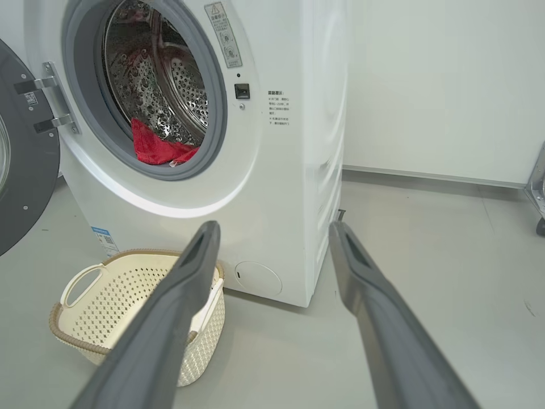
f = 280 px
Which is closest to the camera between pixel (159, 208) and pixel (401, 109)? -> pixel (159, 208)
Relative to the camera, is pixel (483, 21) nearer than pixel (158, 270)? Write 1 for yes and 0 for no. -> 0
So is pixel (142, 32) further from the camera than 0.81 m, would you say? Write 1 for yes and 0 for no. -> 0
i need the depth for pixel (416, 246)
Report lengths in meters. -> ~0.791 m
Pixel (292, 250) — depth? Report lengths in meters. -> ~0.519 m
